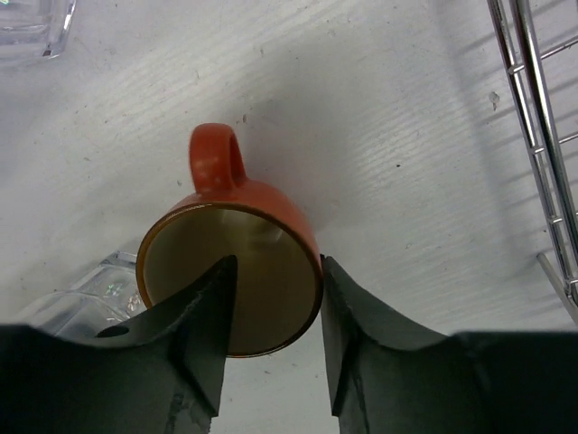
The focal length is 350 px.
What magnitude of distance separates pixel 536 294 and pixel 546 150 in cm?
7.6

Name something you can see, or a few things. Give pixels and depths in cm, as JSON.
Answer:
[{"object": "orange cup", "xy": [257, 237], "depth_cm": 15.3}]

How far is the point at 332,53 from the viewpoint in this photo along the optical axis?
0.137 metres

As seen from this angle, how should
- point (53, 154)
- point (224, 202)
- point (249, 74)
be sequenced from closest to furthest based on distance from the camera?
point (224, 202) → point (249, 74) → point (53, 154)

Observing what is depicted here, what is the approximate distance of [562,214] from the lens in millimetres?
157

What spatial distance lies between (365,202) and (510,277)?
8.5cm

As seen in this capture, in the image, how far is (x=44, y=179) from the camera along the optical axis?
16.9cm

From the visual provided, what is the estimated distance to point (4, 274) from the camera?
0.643ft

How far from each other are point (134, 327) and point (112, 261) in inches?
4.84

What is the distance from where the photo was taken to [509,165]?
0.150m

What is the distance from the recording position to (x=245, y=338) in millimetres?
144

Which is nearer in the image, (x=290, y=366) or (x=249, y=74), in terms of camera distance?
(x=249, y=74)

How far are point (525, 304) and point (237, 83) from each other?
7.01 inches

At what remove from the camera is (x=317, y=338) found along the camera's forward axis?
7.86 inches

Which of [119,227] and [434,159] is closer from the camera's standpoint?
[434,159]

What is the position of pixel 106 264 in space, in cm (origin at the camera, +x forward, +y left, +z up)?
(18.8, 10.2, -2.4)

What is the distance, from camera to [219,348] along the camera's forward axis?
115 millimetres

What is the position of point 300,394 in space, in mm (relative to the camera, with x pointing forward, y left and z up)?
(221, -4, -110)
